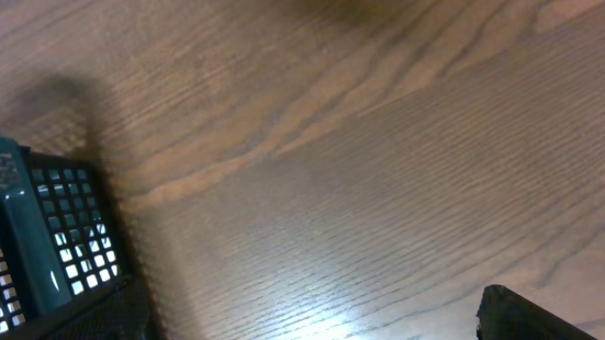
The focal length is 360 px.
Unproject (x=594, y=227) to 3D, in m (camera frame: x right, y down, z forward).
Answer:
(0.220, 0.043, 0.260)

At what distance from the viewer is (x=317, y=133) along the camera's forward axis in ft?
0.955

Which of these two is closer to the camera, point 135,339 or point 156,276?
point 135,339

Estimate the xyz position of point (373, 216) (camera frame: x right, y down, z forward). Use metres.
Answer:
(0.058, 0.038, 0.285)

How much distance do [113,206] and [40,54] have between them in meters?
0.155

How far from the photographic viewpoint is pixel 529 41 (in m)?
0.265

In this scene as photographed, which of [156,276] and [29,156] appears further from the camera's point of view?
[156,276]

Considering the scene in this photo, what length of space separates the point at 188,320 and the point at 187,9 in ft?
0.885

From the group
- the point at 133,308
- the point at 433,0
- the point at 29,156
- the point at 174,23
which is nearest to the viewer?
the point at 133,308

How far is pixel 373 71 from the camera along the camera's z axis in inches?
11.14

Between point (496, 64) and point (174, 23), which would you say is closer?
point (496, 64)

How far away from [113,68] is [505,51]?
0.324 meters

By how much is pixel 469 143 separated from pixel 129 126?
0.286 metres

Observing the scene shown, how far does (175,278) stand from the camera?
1.027 feet

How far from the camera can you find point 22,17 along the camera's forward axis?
0.330 metres

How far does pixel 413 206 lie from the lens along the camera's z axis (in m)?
0.280

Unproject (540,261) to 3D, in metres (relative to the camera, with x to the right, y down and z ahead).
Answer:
(0.183, 0.070, 0.266)

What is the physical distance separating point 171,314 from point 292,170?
16.9cm

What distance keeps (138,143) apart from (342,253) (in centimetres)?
20.0

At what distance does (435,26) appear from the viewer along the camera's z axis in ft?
0.902

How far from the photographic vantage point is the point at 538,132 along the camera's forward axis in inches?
10.42

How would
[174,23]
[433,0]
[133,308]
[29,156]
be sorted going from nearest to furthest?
[133,308] → [29,156] → [433,0] → [174,23]

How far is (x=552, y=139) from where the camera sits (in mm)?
263
